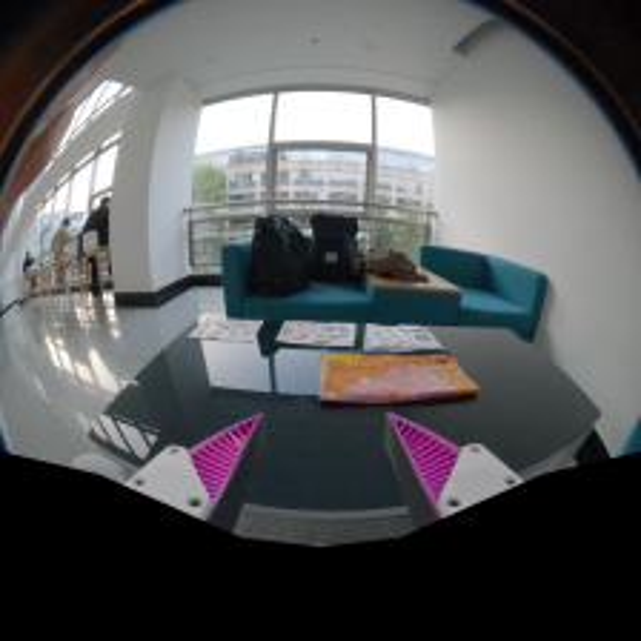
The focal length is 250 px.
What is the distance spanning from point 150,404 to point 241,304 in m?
0.767

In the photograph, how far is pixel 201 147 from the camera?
250.5cm

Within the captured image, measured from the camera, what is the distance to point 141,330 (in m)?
1.737

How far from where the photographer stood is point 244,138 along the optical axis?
2.481 metres

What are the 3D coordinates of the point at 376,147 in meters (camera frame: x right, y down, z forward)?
(0.670, -2.088, 2.449)

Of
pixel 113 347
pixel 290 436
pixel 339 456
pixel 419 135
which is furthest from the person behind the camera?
pixel 419 135

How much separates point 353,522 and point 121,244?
3.141m

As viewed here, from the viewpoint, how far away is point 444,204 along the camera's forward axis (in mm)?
2322

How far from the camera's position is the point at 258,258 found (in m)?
1.071

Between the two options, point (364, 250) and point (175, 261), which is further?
point (175, 261)

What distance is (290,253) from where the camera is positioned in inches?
43.94

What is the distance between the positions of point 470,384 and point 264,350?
1.627ft

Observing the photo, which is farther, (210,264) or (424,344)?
(210,264)

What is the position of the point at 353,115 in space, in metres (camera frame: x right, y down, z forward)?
(0.403, -2.537, 2.306)

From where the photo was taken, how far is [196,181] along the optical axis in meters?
2.696

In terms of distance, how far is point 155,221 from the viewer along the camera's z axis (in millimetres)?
2145

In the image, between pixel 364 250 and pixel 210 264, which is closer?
pixel 364 250

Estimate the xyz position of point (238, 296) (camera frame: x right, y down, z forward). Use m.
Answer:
(-0.375, -0.108, 1.101)

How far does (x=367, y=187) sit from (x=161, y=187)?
242.7 centimetres

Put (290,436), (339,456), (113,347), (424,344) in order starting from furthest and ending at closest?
(113,347), (424,344), (290,436), (339,456)

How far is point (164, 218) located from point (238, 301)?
2143mm

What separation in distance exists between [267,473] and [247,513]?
0.073m

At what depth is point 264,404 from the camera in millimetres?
432
